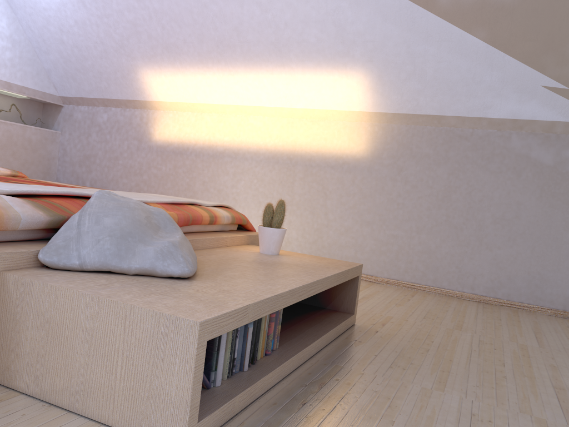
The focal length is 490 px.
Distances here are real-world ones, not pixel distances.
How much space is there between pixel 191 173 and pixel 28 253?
10.3 feet

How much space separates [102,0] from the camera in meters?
4.03

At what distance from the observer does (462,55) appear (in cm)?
325

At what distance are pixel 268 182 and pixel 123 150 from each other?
160cm

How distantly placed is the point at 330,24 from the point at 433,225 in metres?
1.63

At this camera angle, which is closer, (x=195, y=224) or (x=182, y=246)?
(x=182, y=246)

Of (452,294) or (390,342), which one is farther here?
(452,294)

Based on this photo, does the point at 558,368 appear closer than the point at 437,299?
Yes

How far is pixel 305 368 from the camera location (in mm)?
1754

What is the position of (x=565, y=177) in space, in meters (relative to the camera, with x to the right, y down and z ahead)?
(1.91, -0.24, 3.35)

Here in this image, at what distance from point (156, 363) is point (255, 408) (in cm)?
39

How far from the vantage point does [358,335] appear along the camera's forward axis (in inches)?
89.5

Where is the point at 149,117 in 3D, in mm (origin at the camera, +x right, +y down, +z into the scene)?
(-1287, -916, 4707)

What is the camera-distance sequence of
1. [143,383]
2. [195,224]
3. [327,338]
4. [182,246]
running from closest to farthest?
[143,383], [182,246], [327,338], [195,224]

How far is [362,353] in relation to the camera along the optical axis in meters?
2.01

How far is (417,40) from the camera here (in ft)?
10.8

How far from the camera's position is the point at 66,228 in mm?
1537

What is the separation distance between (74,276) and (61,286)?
14 centimetres

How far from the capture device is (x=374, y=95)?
3698 millimetres

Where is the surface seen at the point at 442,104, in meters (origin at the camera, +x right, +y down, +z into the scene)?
(1.13, -0.78, 3.54)

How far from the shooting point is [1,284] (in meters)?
1.34

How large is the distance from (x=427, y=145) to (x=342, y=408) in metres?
2.65

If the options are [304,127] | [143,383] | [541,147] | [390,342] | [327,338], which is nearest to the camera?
[143,383]
